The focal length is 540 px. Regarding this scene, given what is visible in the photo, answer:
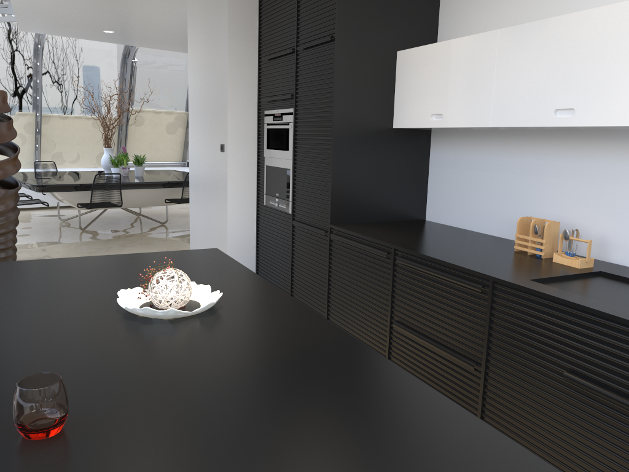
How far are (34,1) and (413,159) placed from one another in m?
5.11

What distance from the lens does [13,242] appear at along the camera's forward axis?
231 inches

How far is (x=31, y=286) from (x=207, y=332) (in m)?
0.85

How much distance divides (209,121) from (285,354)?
4.15m

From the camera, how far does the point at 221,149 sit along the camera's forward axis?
16.1 feet

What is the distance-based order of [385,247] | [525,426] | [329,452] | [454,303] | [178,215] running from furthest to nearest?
[178,215]
[385,247]
[454,303]
[525,426]
[329,452]

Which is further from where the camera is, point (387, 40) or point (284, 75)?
point (284, 75)

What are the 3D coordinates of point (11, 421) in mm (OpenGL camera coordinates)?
(-604, -370, -1087)

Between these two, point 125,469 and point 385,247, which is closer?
point 125,469

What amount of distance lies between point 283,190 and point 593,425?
2.92 metres

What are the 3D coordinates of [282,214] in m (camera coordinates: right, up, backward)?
(-0.27, 0.17, -4.48)

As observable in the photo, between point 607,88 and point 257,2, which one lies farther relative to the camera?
point 257,2

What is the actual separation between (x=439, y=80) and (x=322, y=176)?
1007 mm

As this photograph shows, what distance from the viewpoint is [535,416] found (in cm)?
223

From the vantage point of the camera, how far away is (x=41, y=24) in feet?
25.2

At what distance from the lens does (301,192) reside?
4.12m

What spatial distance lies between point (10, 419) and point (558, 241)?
9.18ft

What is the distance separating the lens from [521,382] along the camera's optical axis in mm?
2289

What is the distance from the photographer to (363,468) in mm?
965

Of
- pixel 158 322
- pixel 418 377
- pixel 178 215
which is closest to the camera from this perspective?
pixel 158 322

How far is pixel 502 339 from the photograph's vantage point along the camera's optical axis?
2.38m

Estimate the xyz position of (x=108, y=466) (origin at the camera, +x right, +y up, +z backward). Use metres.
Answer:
(-0.36, -0.40, -0.95)

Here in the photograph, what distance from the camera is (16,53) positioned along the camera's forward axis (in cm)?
934
